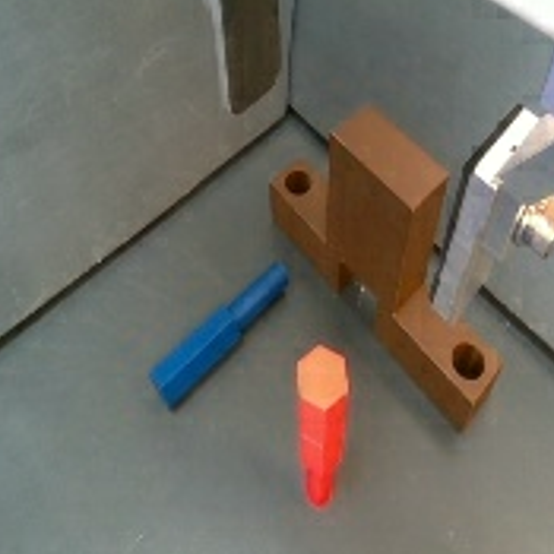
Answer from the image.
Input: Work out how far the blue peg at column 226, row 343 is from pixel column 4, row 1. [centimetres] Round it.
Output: 22
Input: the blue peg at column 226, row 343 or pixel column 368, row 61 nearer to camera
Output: blue peg at column 226, row 343
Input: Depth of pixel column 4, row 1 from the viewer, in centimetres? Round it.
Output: 33
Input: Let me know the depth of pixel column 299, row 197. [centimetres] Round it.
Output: 35
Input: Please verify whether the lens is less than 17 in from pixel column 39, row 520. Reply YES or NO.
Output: YES
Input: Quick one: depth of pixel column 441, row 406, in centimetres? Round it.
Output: 30
